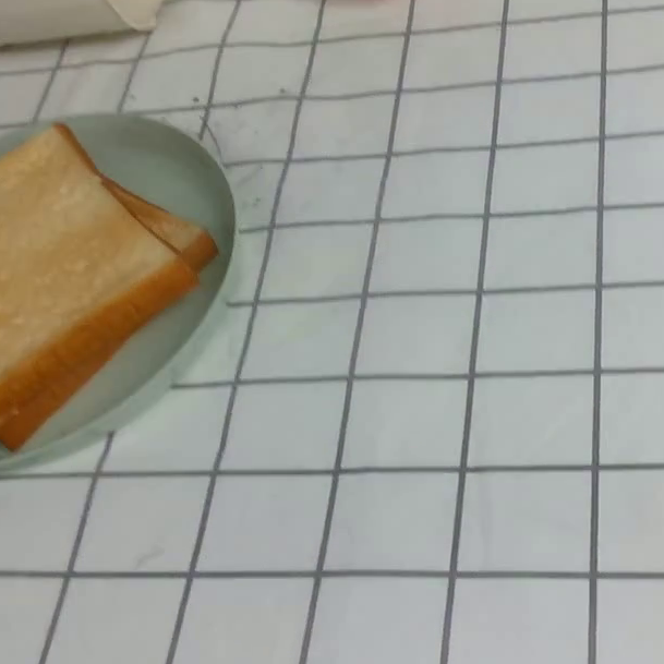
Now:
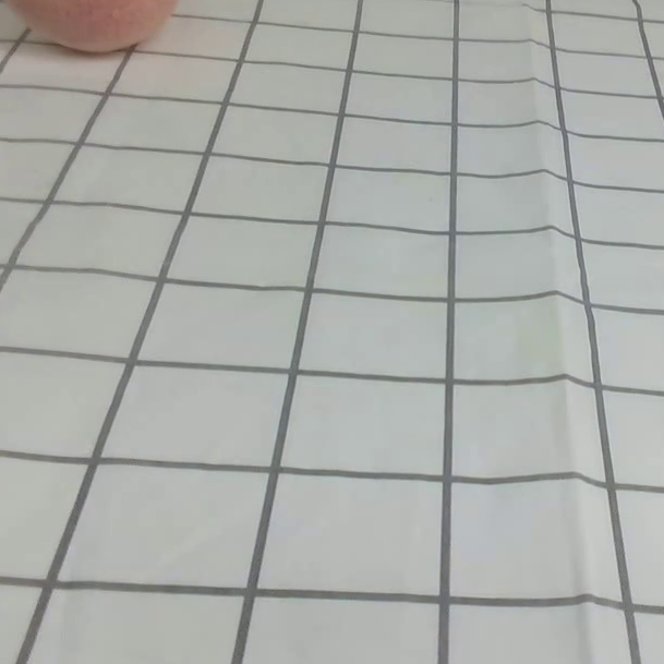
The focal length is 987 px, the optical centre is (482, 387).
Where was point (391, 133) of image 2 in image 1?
[652, 26]
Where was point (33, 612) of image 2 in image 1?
[457, 490]
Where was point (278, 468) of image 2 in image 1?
[599, 370]
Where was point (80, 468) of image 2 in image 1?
[463, 383]
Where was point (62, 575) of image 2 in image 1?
[469, 463]
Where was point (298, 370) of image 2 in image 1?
[602, 284]
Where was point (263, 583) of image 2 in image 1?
[602, 460]
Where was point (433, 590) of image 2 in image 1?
out of view
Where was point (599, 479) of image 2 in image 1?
out of view
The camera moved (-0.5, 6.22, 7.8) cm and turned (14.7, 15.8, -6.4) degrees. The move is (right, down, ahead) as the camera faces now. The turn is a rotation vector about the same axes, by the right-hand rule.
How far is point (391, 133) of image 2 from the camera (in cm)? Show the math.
Match in image 1: (652, 26)
Lens distortion: small
Without the rotation = (652, 26) rotated by (-14.7, -15.8, 6.4) degrees = (398, 302)
Parallax in y = 302 - 133 = 169 px
Pixels from centre = 302 - 387 = -85 px
Depth = (focal length × move down - pixels from centre × move ahead) / parallax = (987 × 6.22 - (-85) × 7.8) / 169 = (6139.14 - (-663)) / 169 = 6802.14 / 169 = 40.2 cm
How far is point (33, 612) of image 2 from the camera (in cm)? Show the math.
Match in image 1: (457, 490)
Lens distortion: small
Without the rotation = (457, 490) rotated by (-14.7, -15.8, 6.4) degrees = (135, 752)
Parallax in y = 752 - 612 = 140 px
Pixels from centre = 752 - 387 = 365 px
Depth = (focal length × move down - pixels from centre × move ahead) / parallax = (987 × 6.22 - 365 × 7.8) / 140 = (6139.14 - 2847) / 140 = 3292.14 / 140 = 23.5 cm
